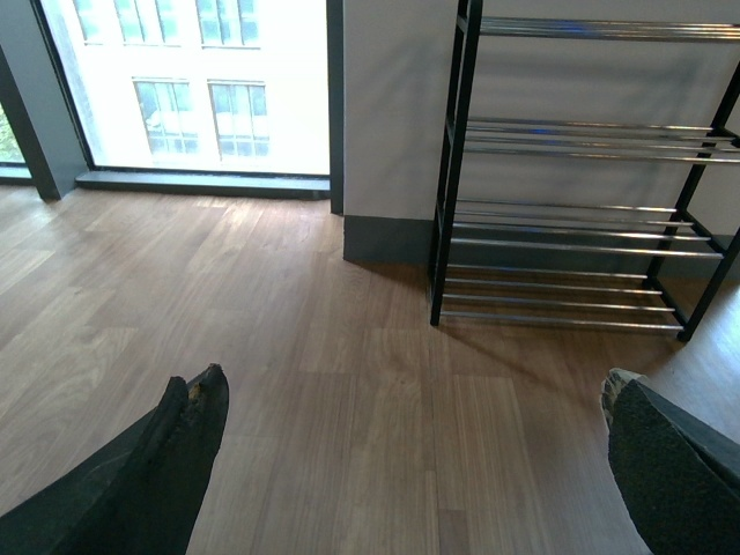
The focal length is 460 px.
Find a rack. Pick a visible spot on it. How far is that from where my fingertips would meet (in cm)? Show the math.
Where the fingertips would meet: pixel (409, 381), depth ≈ 10.2 cm
Rack: pixel (649, 234), depth ≈ 99.1 cm
Forward = object depth - fingertip depth = 99.1 - 10.2 = 88.9 cm
Right of the fingertips ≈ 59.7 cm
Down from the fingertips ≈ -13.0 cm
Straight-line distance = sqrt(forward^2 + right^2 + down^2) = sqrt(88.9^2 + 59.7^2 + (-13.0)^2) = 107.9 cm
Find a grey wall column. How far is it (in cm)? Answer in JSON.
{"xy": [37, 110], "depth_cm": 131.9}
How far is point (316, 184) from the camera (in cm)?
147.4
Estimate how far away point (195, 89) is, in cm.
142.9
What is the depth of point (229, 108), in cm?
145.8
